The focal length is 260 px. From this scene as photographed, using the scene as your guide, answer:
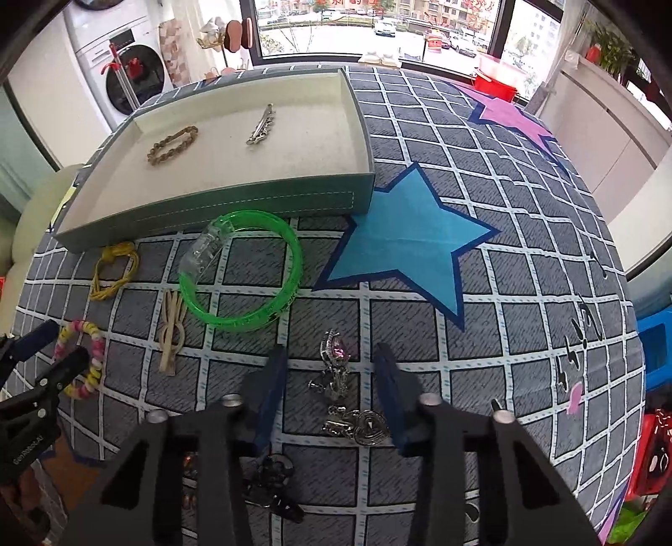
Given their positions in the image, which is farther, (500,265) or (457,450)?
(500,265)

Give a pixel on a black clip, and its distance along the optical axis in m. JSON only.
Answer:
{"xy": [273, 483], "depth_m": 0.088}

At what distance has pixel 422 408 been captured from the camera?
0.238 ft

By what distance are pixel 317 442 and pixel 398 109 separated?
0.31 m

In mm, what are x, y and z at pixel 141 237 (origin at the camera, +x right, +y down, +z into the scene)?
(-147, -39, 161)

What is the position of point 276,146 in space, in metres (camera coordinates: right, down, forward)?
(-0.045, -0.120, 0.195)

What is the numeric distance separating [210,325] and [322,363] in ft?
0.22

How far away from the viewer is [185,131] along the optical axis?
8.32 inches

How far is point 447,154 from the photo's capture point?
0.643 feet

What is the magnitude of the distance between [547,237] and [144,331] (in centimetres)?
31.3

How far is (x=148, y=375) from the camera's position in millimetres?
121

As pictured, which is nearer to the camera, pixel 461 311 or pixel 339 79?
pixel 461 311

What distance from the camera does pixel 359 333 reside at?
0.13m

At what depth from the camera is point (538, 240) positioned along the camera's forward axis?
157 mm

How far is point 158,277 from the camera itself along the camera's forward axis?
148mm

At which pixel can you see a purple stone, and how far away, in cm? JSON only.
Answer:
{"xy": [336, 357], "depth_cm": 12.7}

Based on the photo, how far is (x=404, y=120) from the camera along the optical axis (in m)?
0.22

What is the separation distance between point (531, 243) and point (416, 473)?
7.14 inches

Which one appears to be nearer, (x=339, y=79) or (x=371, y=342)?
(x=371, y=342)
